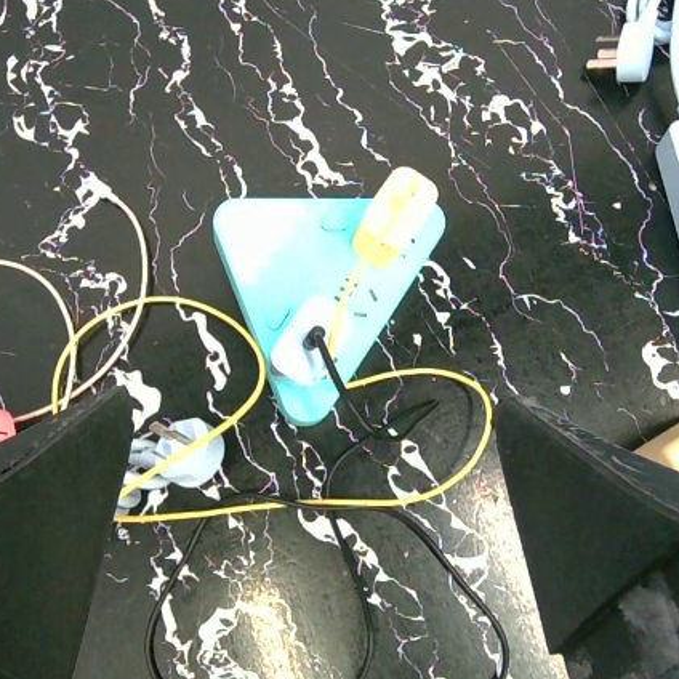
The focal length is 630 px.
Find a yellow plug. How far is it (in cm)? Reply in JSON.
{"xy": [402, 207], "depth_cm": 31.5}
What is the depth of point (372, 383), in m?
0.373
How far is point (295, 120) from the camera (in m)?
0.429
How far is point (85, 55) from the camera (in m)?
0.458
